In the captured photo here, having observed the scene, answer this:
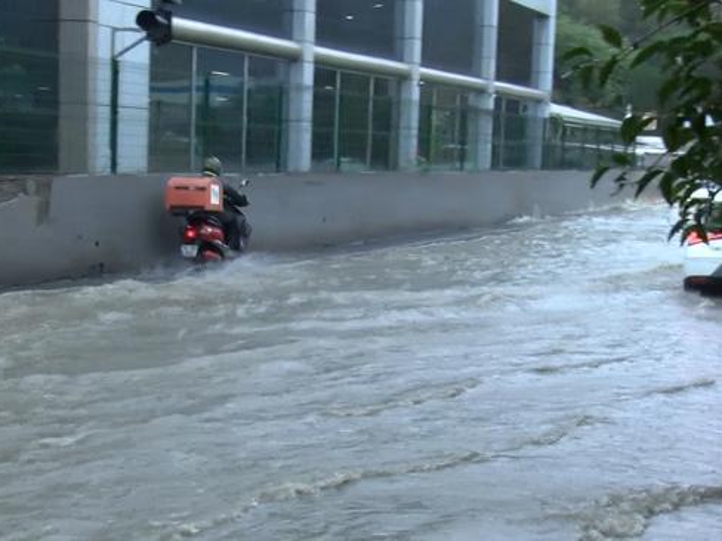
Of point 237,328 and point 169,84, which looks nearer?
point 237,328

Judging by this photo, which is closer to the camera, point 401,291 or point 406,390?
point 406,390

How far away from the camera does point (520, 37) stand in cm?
3695

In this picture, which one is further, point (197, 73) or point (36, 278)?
point (197, 73)

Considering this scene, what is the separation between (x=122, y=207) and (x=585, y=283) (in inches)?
253

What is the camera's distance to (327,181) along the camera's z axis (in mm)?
20075

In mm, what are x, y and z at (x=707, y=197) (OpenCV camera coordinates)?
(1260, -266, 4163)

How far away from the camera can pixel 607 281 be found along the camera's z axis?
643 inches

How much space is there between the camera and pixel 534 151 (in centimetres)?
3277

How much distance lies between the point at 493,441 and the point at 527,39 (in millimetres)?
31766

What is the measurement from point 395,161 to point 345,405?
53.3 feet

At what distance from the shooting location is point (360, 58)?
25988mm

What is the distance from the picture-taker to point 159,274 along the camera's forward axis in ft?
48.4

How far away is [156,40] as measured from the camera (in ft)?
49.2

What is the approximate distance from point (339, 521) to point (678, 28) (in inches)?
113

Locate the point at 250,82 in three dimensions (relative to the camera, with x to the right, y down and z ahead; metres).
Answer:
(-1.80, -3.09, 18.89)

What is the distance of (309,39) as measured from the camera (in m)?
23.3

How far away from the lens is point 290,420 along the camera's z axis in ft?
25.1

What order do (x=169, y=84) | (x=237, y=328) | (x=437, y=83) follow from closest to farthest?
(x=237, y=328)
(x=169, y=84)
(x=437, y=83)

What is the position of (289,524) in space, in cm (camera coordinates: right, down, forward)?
(-35, 124, 562)

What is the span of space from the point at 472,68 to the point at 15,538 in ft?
94.4

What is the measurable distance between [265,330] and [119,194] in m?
4.37

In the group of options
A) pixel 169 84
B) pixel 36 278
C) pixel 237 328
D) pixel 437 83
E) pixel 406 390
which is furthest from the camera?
pixel 437 83
